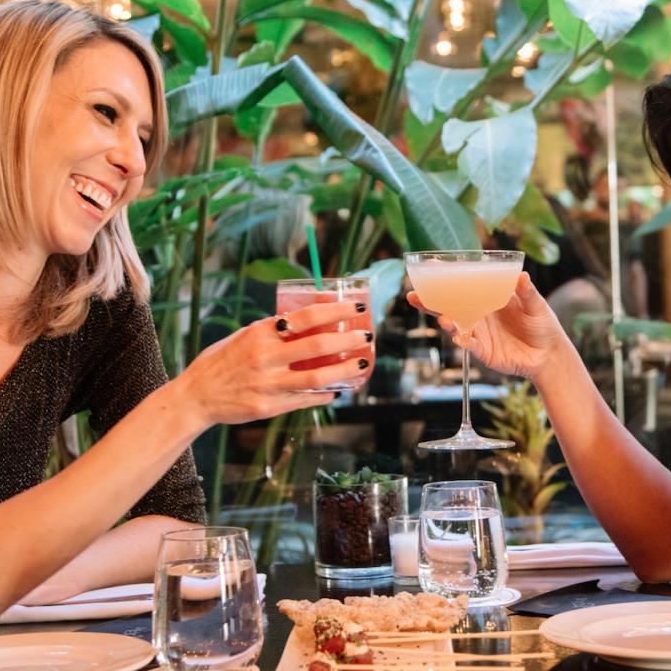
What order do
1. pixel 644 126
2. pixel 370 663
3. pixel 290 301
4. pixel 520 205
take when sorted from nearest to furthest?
pixel 370 663
pixel 290 301
pixel 644 126
pixel 520 205

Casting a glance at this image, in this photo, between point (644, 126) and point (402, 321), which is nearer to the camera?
point (644, 126)

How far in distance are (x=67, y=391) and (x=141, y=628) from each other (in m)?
0.83

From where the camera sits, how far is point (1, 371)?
2.18 m

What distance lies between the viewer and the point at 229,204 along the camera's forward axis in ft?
10.4

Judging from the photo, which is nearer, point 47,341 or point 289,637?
point 289,637

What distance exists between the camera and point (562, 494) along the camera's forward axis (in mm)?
3382

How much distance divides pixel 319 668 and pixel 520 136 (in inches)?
71.2

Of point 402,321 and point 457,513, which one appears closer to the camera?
point 457,513

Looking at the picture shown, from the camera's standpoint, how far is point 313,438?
343 centimetres

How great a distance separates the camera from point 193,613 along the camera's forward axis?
4.07 feet

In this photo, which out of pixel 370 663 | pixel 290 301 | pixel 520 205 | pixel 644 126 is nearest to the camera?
pixel 370 663

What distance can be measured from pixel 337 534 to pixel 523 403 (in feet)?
5.40

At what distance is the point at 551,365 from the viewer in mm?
1921

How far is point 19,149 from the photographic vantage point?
83.0 inches

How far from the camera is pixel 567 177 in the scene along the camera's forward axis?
3.52 m

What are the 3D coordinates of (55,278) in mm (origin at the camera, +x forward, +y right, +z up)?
(2247, -511, 104)

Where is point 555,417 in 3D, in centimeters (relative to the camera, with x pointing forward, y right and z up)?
(193, 35, -13)

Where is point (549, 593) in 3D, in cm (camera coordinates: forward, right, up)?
(162, 28, -34)

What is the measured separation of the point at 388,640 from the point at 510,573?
593mm

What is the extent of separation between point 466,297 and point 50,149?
2.70ft

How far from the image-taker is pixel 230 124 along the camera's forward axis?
3.46 m

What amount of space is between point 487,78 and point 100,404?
1518mm
